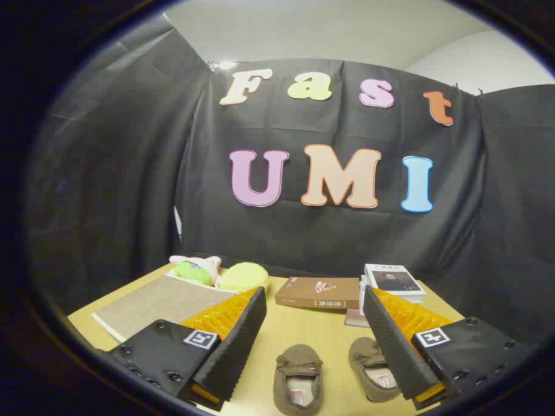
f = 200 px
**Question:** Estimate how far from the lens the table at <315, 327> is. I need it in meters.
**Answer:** 0.451 m

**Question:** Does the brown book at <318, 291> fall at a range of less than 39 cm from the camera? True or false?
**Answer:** false

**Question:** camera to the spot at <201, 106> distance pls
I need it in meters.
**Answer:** 0.994 m

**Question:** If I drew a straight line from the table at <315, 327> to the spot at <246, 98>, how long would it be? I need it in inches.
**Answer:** 48.1 in

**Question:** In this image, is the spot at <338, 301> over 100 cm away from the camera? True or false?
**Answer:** false

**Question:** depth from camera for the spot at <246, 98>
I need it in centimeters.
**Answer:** 94.4 cm

